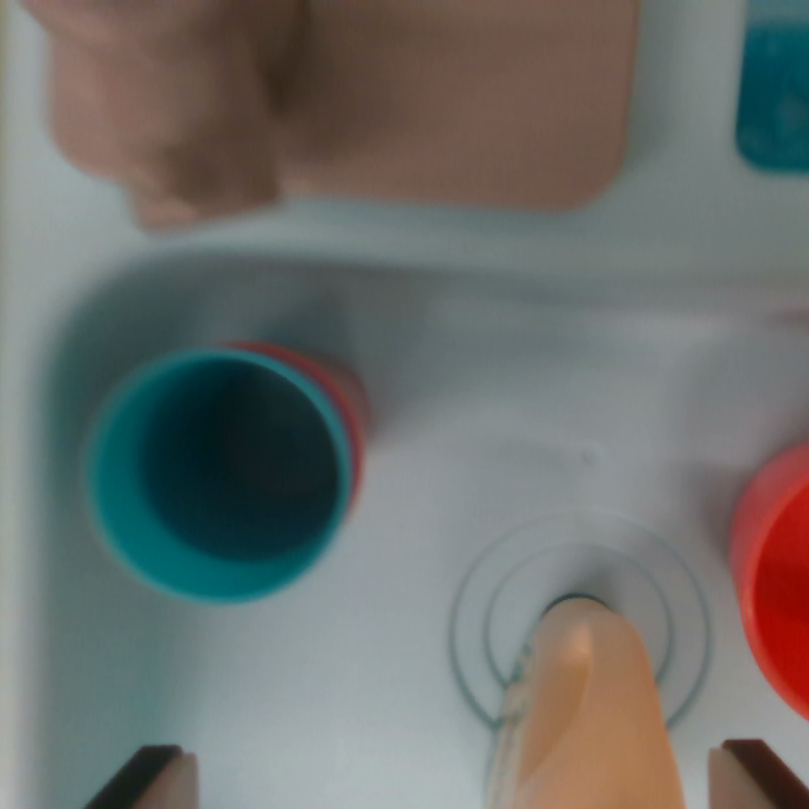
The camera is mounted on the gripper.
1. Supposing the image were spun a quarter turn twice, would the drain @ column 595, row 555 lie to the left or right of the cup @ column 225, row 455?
left
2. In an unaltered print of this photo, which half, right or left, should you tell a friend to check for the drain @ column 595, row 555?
right
